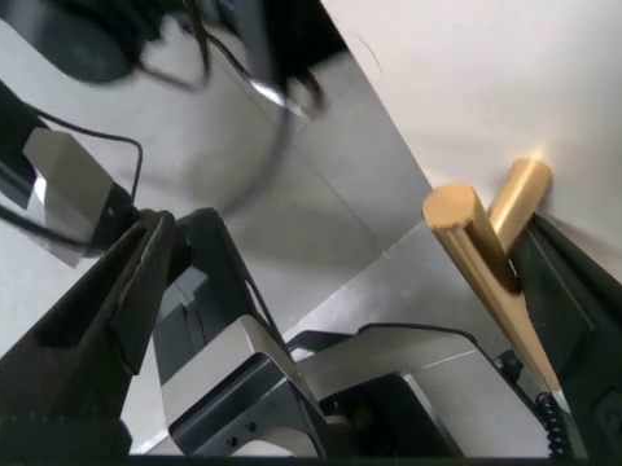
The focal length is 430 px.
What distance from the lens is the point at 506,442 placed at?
1.711 ft

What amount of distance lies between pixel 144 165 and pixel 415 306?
55.7 centimetres

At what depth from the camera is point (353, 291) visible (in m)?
0.942

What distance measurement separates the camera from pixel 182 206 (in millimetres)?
693

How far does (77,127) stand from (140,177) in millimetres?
110

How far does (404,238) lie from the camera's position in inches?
35.47

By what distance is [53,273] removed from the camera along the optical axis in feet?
1.965

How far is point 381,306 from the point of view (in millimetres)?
885

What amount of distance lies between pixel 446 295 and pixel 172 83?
596 millimetres

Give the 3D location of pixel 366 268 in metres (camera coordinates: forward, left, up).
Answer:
(0.937, -0.122, -0.078)

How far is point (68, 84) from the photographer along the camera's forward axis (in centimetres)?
54.2

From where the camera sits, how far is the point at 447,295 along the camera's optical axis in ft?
2.629

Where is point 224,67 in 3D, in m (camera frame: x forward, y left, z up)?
(0.562, 0.115, 0.221)

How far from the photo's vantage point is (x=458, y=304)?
0.782m

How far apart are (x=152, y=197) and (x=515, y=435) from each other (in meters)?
0.605

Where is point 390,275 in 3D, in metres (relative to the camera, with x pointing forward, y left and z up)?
(0.899, -0.169, -0.089)
